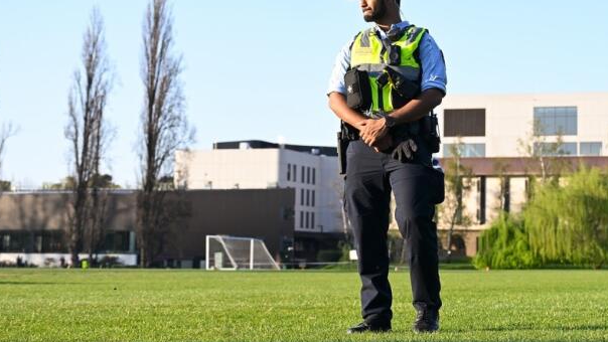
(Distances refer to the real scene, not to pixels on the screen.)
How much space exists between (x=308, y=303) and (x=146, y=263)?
190ft

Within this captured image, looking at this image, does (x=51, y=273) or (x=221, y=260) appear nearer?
(x=51, y=273)

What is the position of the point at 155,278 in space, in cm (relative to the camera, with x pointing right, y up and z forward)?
(-388, -280, 3259)

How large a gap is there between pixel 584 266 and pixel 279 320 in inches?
1884

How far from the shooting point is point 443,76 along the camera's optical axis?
26.2 feet

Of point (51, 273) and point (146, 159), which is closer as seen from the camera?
point (51, 273)

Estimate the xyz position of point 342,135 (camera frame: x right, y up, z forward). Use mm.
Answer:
(255, 236, 8183)

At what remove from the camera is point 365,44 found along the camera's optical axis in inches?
319

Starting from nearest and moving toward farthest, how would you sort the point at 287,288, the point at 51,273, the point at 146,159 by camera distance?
1. the point at 287,288
2. the point at 51,273
3. the point at 146,159

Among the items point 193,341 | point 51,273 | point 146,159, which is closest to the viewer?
point 193,341

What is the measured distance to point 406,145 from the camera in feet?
25.6

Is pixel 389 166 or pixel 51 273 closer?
pixel 389 166

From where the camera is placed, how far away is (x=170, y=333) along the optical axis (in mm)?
7955

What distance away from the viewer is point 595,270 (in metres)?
49.0

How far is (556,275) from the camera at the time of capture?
118 feet

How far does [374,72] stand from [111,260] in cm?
7220

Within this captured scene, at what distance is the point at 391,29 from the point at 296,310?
14.0 feet

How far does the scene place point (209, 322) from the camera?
30.7ft

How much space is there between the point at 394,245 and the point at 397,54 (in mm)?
72059

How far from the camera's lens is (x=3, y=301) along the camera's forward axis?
46.9ft

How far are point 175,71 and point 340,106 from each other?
61539 mm

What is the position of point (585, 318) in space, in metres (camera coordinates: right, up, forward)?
(2.24, -1.17, 9.90)

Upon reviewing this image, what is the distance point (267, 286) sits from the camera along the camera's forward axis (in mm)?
23890
